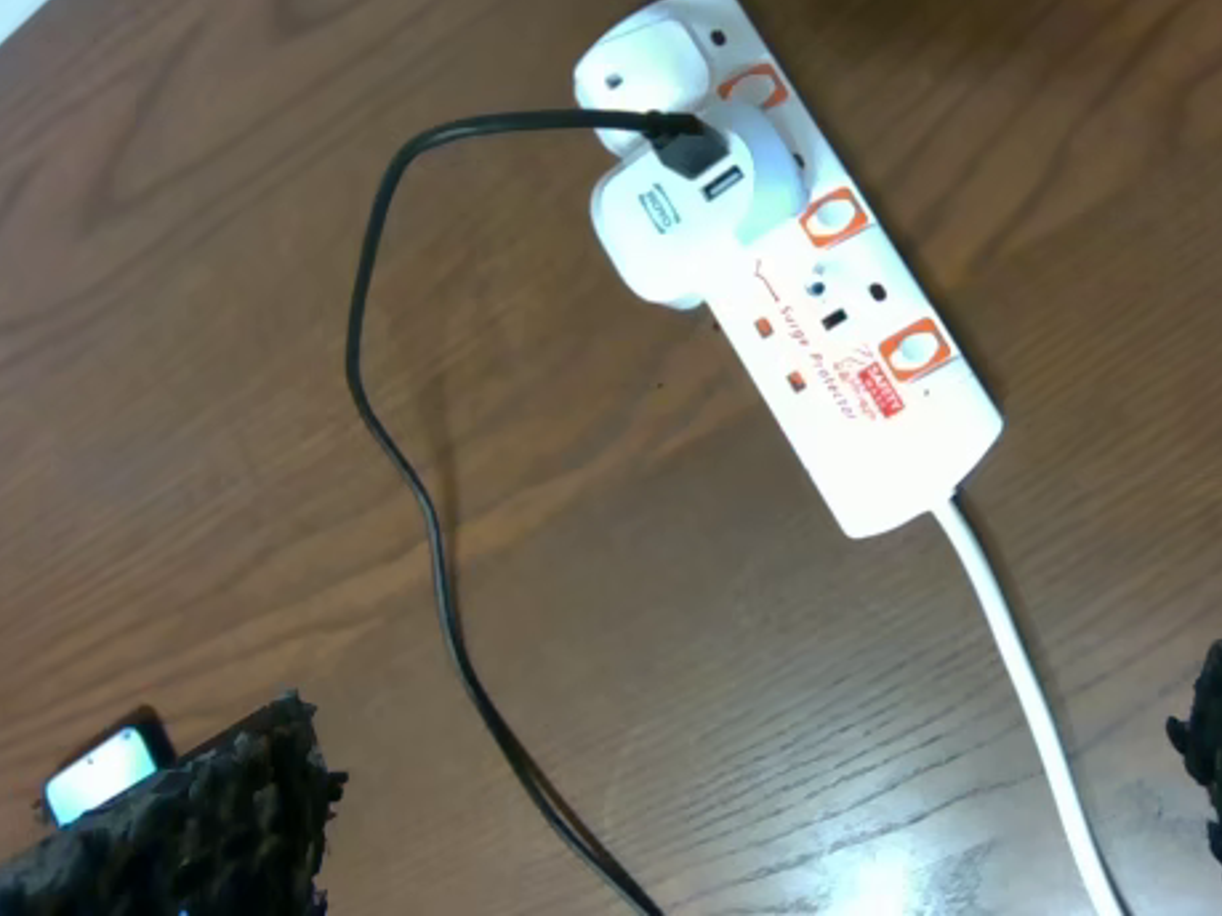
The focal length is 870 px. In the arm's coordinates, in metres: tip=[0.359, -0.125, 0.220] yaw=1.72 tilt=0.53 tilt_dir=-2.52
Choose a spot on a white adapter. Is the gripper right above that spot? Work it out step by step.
White adapter: pixel (741, 227)
Going straight down, the gripper lands at: (887, 553)
Offset right in the image ≈ -0.041 m
Offset up in the image ≈ 0.107 m
Image right, in the arm's axes = (cos(yaw), sin(yaw)) = (cos(1.72), sin(1.72)) = (-0.149, 0.989)
Image up, in the arm's axes = (-sin(yaw), cos(yaw)) = (-0.989, -0.149)
Move = offset right × image right + offset up × image up = -0.041 × (-0.149, 0.989) + 0.107 × (-0.989, -0.149) = (-0.100, -0.056) m
New position = tip + move = (0.359, -0.125) + (-0.100, -0.056) = (0.259, -0.181) m
Distance to move = √((-0.100)² + (-0.056)²) = 0.115 m
Lined up (within 0.02 m)? 0.115 ≥ 0.02, so no
